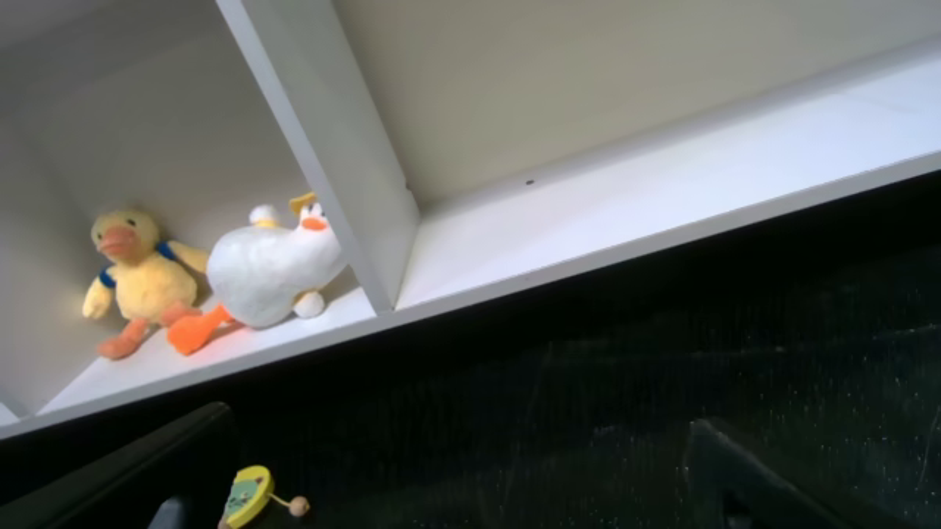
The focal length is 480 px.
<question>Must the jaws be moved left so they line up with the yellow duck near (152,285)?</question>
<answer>yes</answer>
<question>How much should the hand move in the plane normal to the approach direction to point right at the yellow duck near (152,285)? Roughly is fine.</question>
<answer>left: 29 centimetres, down: 14 centimetres</answer>
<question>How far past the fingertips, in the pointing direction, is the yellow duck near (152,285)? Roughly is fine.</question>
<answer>29 centimetres</answer>
